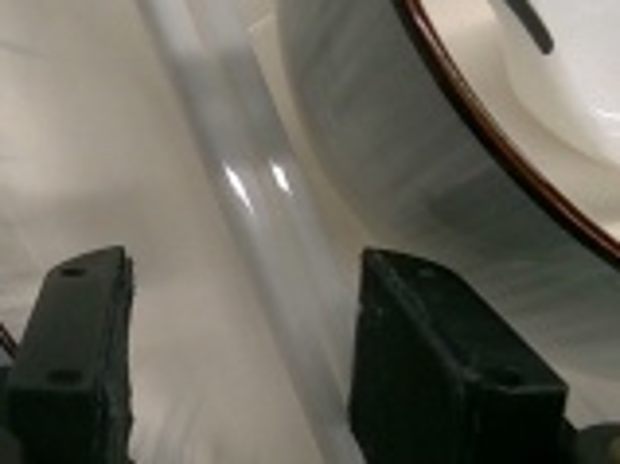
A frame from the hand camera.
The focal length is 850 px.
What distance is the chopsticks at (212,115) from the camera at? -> That's 106mm.
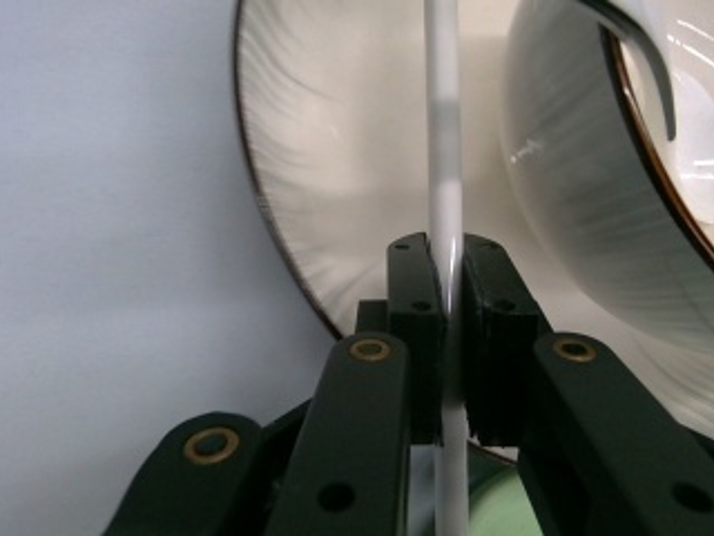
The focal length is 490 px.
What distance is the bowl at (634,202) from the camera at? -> That's 72mm.
